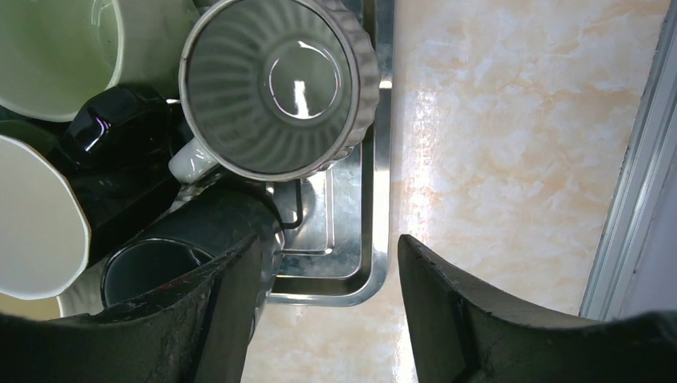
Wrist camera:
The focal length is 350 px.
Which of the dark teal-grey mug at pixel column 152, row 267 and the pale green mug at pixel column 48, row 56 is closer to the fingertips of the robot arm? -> The dark teal-grey mug
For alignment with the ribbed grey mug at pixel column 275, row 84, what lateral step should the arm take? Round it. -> 0.04 m to the left
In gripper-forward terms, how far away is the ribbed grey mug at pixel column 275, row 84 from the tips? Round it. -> 0.12 m
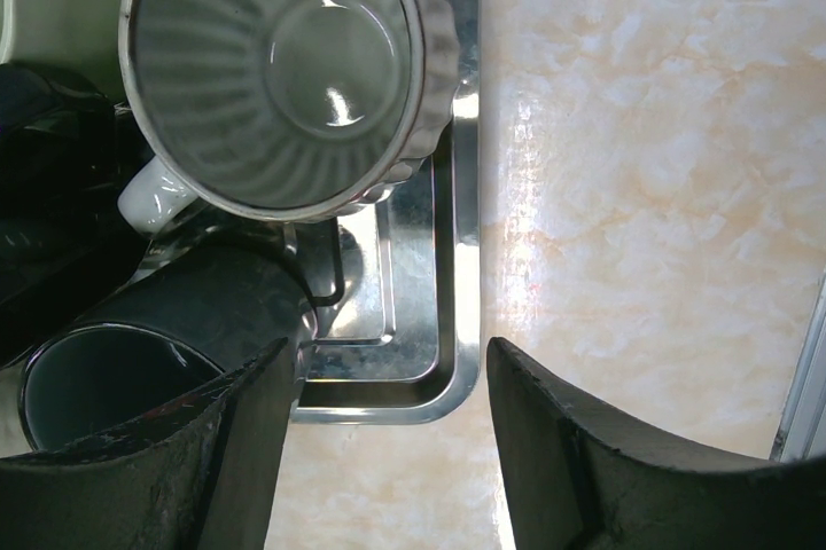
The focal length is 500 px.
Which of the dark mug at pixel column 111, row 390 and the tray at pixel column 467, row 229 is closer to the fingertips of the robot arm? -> The tray
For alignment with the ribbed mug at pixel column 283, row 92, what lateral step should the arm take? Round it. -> 0.05 m to the left
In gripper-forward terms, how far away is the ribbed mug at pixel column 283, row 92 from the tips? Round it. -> 0.11 m
